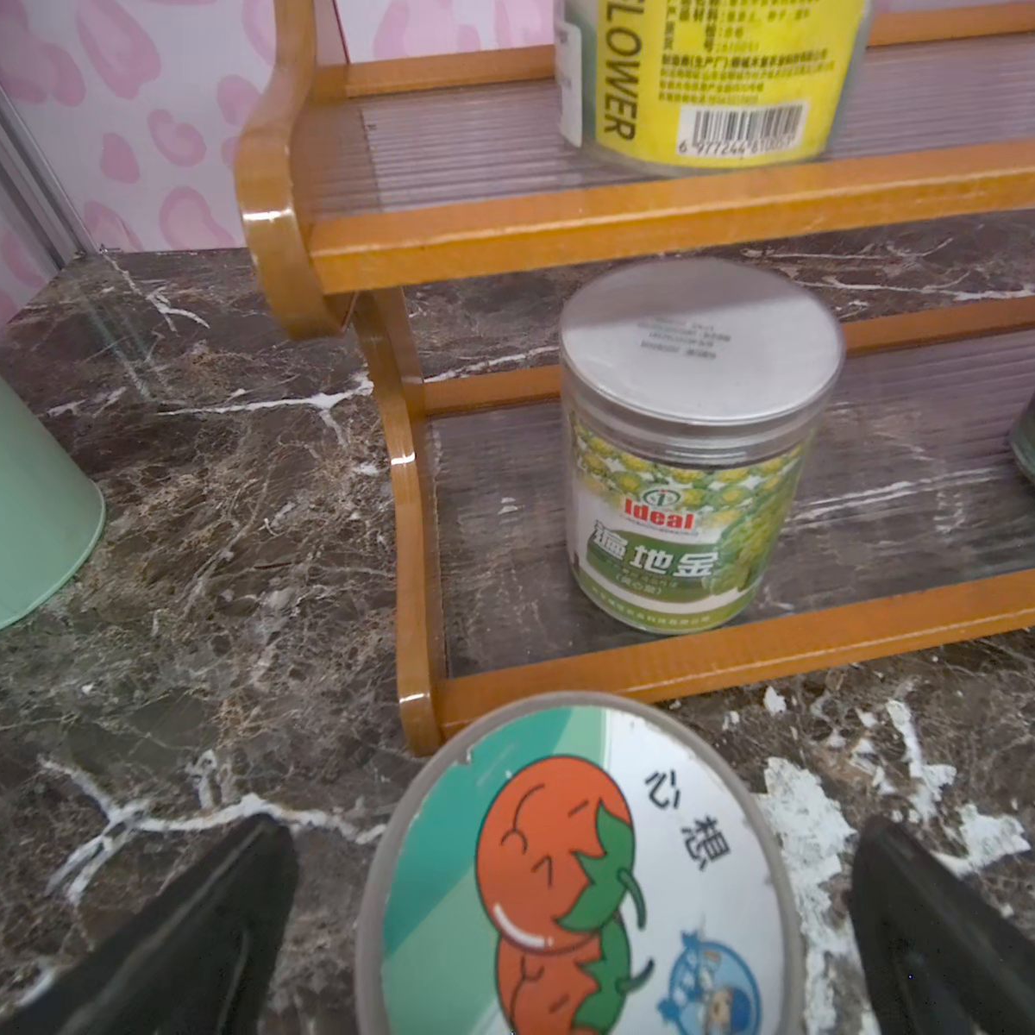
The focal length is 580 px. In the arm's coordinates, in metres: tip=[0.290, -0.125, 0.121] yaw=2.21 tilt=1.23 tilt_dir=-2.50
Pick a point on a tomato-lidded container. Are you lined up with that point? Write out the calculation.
Tomato-lidded container: at (581, 897)
Going straight down, the gripper lands at: (569, 882)
Gap right in the picture ≈ 0.002 m
Gap up in the picture ≈ -0.003 m
Picture right, in the arm's axes = (cos(yaw), sin(yaw)) = (cos(2.21), sin(2.21)) = (-0.597, 0.803)
Picture up, in the arm's axes = (-sin(yaw), cos(yaw)) = (-0.803, -0.597)
Move = gap right × picture right + gap up × picture up = 0.002 × (-0.597, 0.803) + (-0.003) × (-0.803, -0.597) = (0.001, 0.003) m
Goal = tip + move = (0.290, -0.125) + (0.001, 0.003) = (0.291, -0.122) m
Length of the move = √(0.001² + 0.003²) = 0.003 m
Lined up (within 0.02 m)? 0.003 < 0.02, so yes
